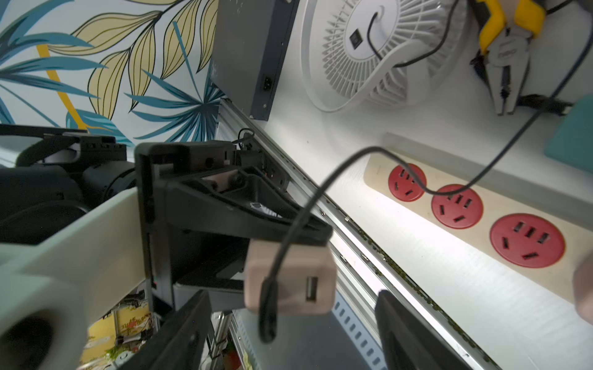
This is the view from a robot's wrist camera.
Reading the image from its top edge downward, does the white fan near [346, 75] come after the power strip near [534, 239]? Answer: no
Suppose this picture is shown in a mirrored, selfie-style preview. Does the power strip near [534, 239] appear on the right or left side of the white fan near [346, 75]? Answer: left
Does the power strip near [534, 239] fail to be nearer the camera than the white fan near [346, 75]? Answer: no
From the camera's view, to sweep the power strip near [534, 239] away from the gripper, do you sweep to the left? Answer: no
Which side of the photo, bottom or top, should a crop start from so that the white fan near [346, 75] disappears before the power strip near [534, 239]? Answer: top
